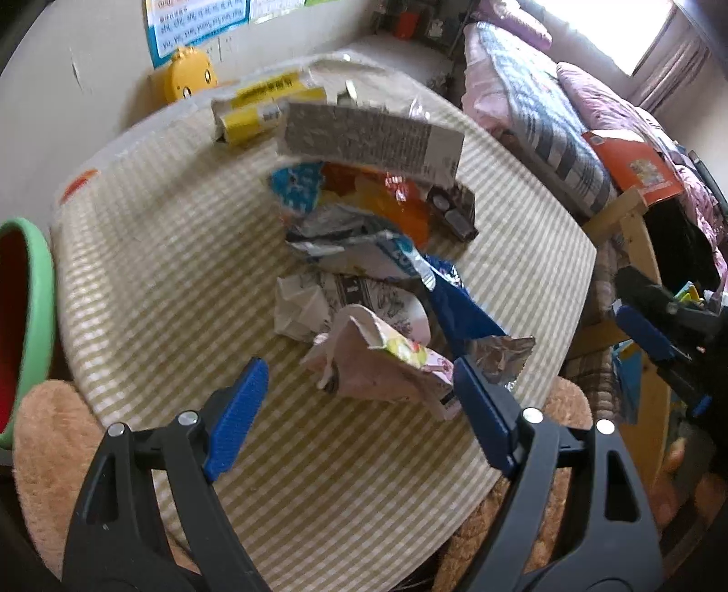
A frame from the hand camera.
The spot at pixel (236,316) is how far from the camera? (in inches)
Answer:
6.9 inches
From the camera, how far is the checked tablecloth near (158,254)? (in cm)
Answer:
17.5 centimetres
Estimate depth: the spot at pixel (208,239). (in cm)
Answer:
19.0 centimetres
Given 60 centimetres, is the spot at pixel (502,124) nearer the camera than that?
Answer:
Yes
